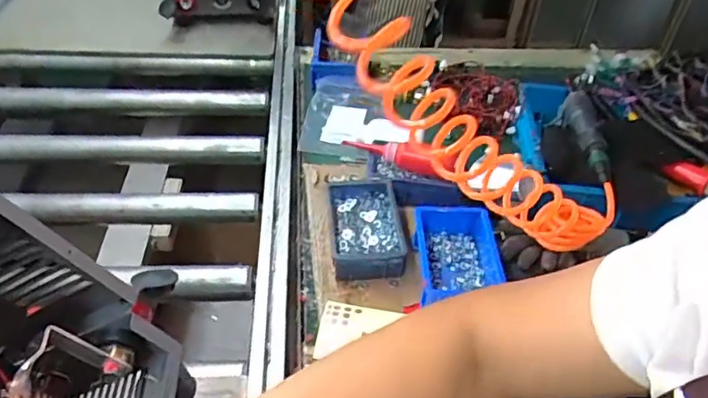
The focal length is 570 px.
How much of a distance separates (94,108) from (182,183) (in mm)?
241

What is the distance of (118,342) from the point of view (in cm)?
47.4

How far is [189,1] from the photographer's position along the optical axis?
1213 millimetres

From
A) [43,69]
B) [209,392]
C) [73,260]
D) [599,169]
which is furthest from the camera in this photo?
[43,69]

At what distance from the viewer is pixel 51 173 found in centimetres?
101.1

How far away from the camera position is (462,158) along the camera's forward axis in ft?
1.955

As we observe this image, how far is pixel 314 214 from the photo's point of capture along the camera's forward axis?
800mm

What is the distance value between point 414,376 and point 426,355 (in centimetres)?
1.7

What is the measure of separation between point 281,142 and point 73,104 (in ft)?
1.349

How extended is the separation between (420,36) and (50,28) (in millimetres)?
863

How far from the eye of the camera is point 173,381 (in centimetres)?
48.0

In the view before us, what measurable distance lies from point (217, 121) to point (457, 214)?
581mm

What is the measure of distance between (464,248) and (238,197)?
0.356 meters

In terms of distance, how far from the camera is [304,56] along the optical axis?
1181 mm

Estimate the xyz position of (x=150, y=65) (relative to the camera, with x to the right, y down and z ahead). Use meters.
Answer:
(-0.417, -0.274, 1.159)

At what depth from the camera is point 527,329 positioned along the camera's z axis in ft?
1.159

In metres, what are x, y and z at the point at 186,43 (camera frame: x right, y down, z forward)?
(-0.356, -0.330, 1.199)

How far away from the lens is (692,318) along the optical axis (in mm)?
251

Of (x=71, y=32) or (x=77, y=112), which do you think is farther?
(x=71, y=32)

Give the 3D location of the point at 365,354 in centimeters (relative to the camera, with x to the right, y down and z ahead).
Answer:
(0.7, 10.3, 37.4)

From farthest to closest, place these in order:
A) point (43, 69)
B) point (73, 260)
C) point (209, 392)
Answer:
point (43, 69) > point (209, 392) > point (73, 260)

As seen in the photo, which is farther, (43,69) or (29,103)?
(43,69)

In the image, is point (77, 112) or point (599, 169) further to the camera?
point (77, 112)
